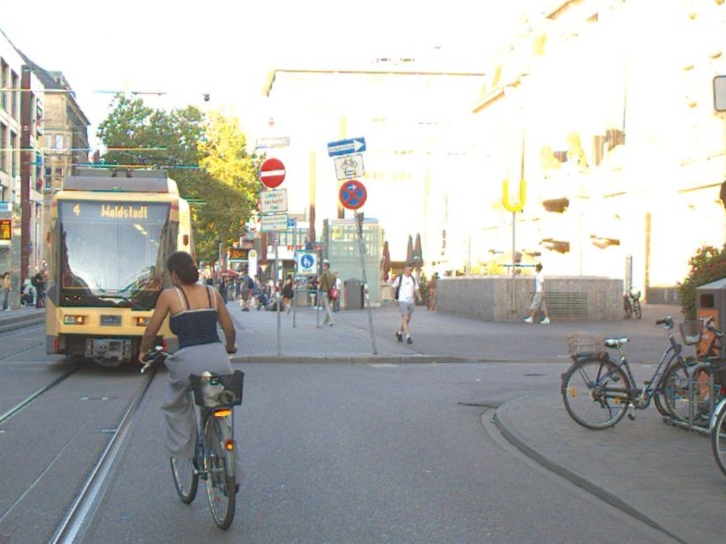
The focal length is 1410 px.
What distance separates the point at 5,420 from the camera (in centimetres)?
1555

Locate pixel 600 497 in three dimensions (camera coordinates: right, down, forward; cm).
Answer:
(179, 163, 1078)

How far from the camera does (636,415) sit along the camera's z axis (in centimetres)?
1506

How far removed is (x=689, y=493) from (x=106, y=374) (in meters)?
15.2

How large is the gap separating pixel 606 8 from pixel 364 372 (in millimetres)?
59333

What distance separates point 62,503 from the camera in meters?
9.87

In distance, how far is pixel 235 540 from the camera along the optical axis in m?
8.41

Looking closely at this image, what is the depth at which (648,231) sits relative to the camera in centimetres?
7477

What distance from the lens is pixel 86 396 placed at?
1912cm

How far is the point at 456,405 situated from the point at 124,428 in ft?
16.2

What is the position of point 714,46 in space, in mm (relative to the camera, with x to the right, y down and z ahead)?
(17249, -10601, 70378)

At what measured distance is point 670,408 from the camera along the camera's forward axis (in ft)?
50.9

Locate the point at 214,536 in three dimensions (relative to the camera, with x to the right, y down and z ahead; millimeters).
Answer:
(-907, 1544, 8569)

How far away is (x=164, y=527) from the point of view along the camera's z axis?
29.1ft

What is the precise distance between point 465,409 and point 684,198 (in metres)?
58.5

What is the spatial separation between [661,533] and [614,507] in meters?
0.77

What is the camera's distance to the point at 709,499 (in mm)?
10354

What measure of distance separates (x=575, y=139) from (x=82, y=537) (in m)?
73.2
